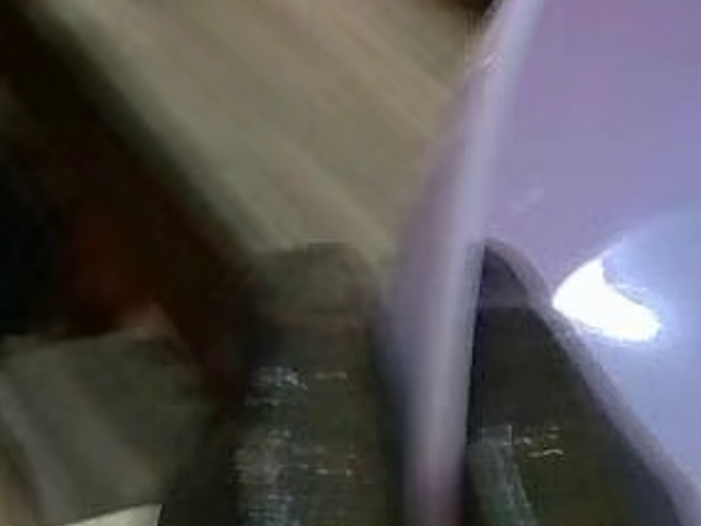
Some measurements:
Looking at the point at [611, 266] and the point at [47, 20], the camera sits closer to the point at [611, 266].
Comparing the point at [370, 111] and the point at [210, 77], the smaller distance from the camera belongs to the point at [210, 77].
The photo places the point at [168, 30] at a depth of 492 mm.
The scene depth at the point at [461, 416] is 65 mm.
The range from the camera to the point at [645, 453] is 66 mm.
